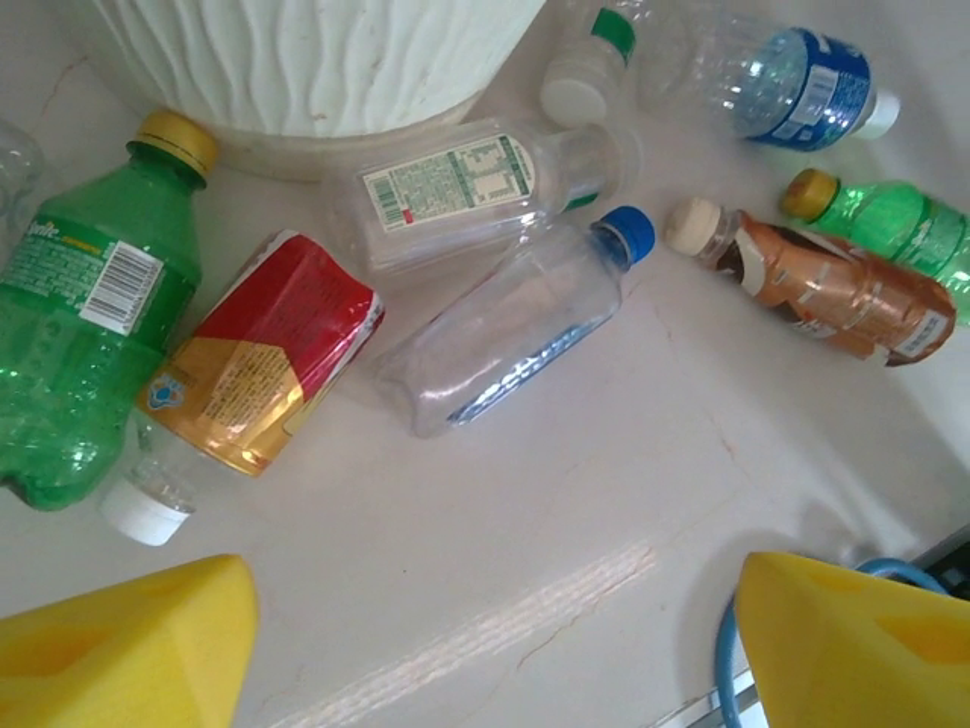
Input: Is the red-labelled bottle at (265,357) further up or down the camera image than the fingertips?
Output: Up.
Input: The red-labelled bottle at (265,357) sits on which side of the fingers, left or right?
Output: Left.
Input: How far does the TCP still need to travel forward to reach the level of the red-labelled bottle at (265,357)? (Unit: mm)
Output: 134 millimeters.
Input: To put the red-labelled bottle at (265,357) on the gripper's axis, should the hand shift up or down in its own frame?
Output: Down.
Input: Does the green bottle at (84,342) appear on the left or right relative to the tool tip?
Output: Left.
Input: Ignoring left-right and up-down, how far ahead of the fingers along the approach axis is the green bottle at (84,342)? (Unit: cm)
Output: 12.2 centimeters.
